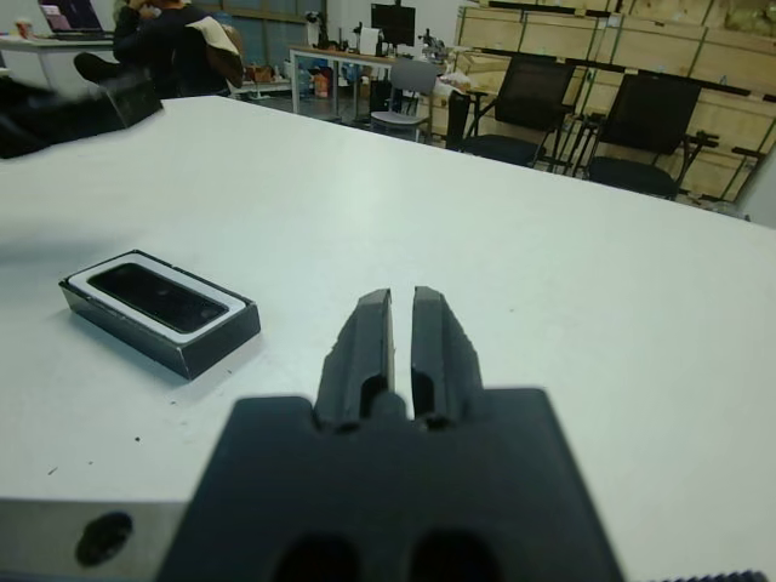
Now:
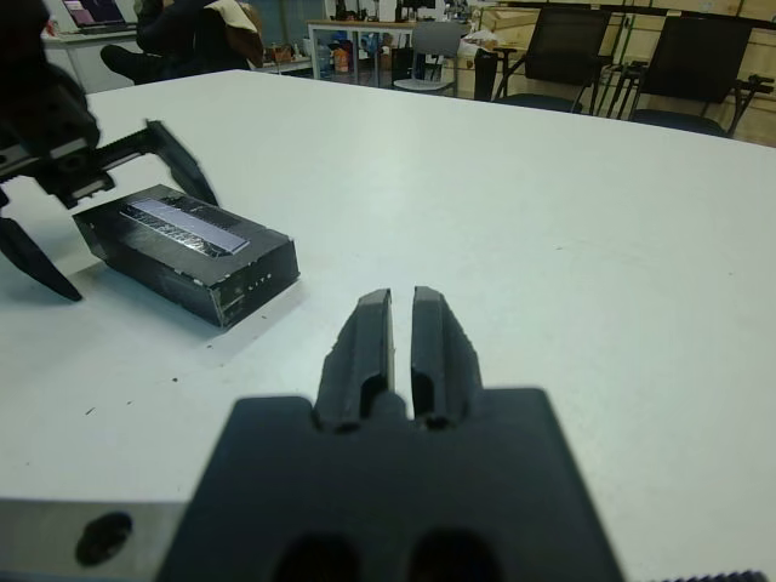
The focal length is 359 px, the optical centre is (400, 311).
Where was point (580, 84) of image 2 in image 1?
[544, 129]
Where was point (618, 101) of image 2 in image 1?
[579, 147]
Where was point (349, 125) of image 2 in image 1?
[324, 166]
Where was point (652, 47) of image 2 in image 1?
[611, 101]
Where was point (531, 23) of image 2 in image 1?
[502, 70]
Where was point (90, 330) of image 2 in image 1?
[53, 378]
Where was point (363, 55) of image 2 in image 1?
[342, 82]
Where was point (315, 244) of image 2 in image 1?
[284, 292]
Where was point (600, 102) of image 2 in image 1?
[562, 147]
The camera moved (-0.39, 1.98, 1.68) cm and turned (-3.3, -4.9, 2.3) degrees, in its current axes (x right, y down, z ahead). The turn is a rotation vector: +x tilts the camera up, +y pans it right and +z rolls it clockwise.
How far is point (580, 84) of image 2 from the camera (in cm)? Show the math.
Match in image 1: (544, 129)
Lens distortion: small
Corrected for the turn = (544, 129) rotated by (3.3, 4.9, -2.3) degrees = (578, 88)
Parallax in y = 88 - 84 = 4 px, too small to triangulate
Depth ≈ 199.2 cm
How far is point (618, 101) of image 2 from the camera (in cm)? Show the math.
Match in image 1: (579, 147)
Lens distortion: small
Corrected for the turn = (579, 147) rotated by (3.3, 4.9, -2.3) degrees = (618, 104)
Parallax in y = 104 - 101 = 3 px, too small to triangulate
Depth ≈ 204.5 cm
